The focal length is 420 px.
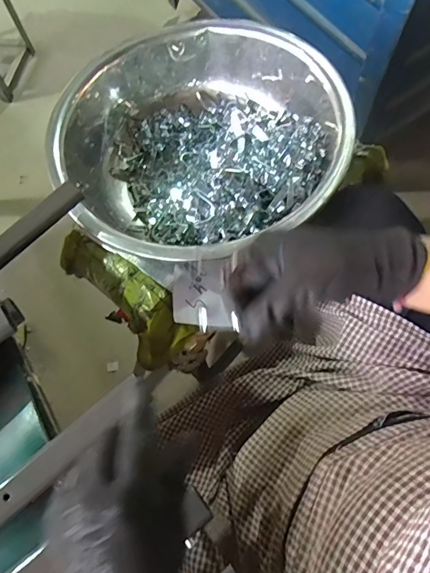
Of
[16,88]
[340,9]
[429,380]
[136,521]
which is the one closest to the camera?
[136,521]

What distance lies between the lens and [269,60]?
0.60 m

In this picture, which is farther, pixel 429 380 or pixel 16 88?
pixel 16 88

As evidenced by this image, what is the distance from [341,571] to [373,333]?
243 mm

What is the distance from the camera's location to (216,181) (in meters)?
0.50

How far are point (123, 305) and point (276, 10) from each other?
964 millimetres

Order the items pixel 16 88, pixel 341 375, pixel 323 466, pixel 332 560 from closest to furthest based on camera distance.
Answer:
pixel 332 560 < pixel 323 466 < pixel 341 375 < pixel 16 88

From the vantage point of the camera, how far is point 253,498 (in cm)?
45.3

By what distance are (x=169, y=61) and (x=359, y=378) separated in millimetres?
525

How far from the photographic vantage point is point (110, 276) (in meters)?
0.59

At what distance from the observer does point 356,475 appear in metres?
0.35

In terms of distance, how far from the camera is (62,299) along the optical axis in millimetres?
1266

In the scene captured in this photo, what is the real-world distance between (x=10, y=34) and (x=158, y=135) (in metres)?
1.40

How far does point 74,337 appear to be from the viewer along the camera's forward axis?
1.26 metres

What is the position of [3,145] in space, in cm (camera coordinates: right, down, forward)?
(-74.6, -49.8, 148.0)

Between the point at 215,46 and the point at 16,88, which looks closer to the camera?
the point at 215,46

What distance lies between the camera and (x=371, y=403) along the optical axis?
44.9 centimetres

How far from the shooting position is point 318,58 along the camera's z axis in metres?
0.57

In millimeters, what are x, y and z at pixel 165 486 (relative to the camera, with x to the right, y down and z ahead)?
(-31, 127, 266)

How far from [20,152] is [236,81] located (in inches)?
43.30

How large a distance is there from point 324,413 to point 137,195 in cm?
39.2

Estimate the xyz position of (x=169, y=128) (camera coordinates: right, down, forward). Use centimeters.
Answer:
(-6.9, -23.9, 63.7)
